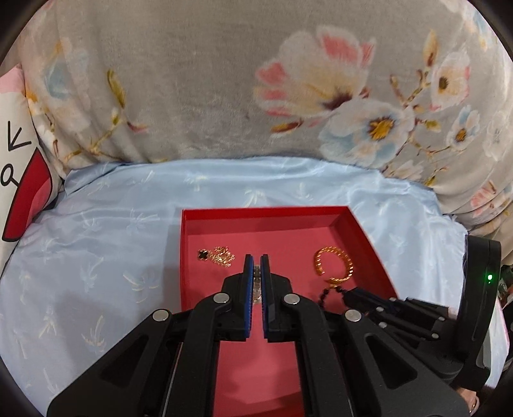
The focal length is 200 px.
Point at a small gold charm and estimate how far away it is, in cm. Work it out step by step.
Pixel: (221, 257)
Opposite edges: (200, 249), (234, 259)
Size in the image = √((234 - 200)² + (259 - 249)²) = 35 px
Real size ≈ 4.4 cm
Distance = focal length × real size / size in the image = 200 × 4.4 / 35 = 25.1 cm
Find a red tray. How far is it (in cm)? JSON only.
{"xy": [257, 372], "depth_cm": 14.8}
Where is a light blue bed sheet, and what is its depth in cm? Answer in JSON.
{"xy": [96, 262], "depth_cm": 18.7}
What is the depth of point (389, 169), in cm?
42.7
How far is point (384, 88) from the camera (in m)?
0.240
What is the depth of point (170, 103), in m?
0.250
